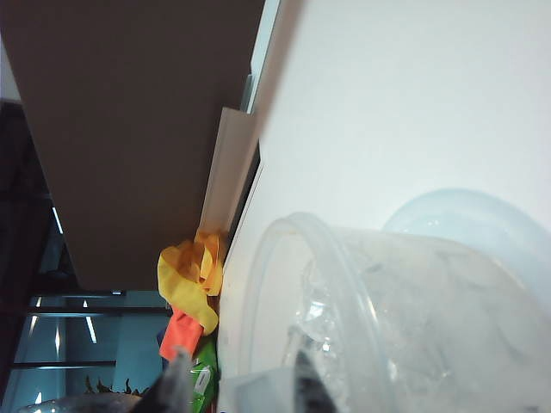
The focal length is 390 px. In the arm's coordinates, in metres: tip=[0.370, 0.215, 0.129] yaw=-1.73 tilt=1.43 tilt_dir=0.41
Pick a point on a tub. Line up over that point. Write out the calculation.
Tub: pixel (362, 301)
Spot straight below the gripper: (433, 365)
Error right in the picture: about 0.011 m (measured in the arm's xy plane; from this camera angle, the point appears left of the landing spot)
Error up in the picture: about 0.013 m
Picture right, in the arm's axes = (cos(yaw), sin(yaw)) = (cos(-1.73), sin(-1.73)) = (-0.159, -0.987)
Picture up, in the arm's axes = (-sin(yaw), cos(yaw)) = (0.987, -0.159)
Move = error right * picture right + error up * picture up = 0.011 * (-0.159, -0.987) + 0.013 * (0.987, -0.159) = (0.011, -0.013) m
New position = tip + move = (0.370, 0.215) + (0.011, -0.013) = (0.381, 0.202) m
Length of the move = sqrt(0.011^2 + (-0.013)^2) = 0.017 m
Already lined up (within 0.02 m)? 0.017 < 0.02, so yes
